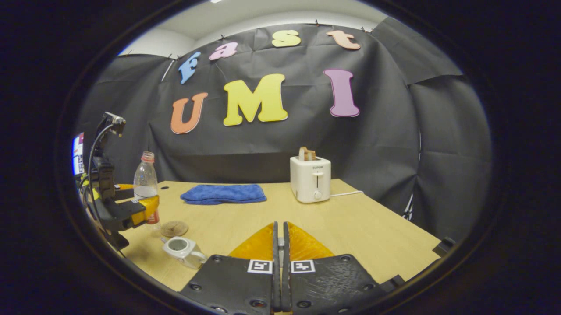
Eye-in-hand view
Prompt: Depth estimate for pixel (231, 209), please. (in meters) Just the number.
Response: 0.443

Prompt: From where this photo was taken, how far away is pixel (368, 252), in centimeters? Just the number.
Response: 18.1

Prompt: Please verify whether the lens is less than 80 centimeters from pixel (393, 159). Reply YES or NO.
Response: YES

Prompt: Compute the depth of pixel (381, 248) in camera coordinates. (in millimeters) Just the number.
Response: 179

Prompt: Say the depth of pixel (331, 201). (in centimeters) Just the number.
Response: 46.0

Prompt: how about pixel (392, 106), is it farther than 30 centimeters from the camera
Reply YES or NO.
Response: YES

